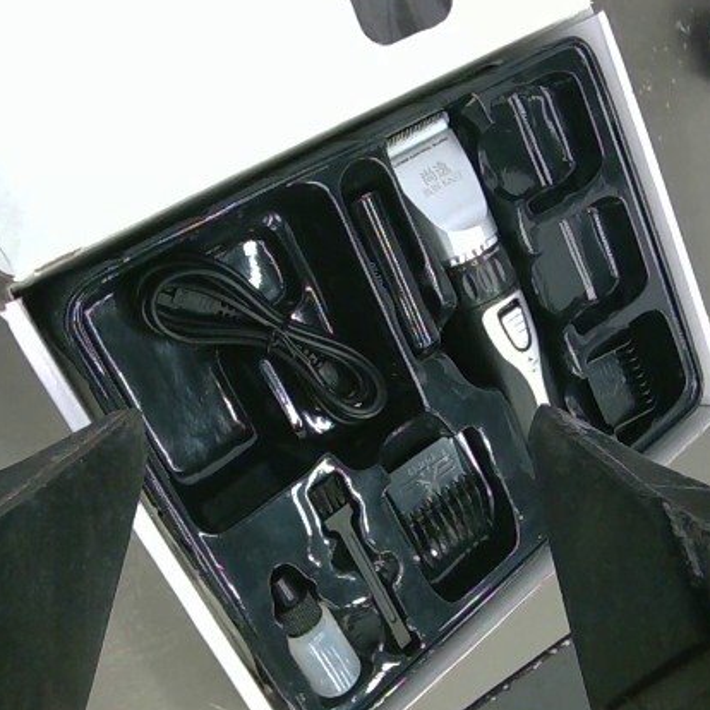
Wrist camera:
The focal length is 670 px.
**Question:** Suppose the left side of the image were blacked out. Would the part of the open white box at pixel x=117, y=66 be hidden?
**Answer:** yes

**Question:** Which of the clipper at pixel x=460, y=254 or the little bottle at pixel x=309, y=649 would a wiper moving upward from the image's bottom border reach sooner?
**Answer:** the little bottle

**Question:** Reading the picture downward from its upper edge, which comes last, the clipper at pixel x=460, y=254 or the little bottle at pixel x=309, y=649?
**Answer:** the little bottle

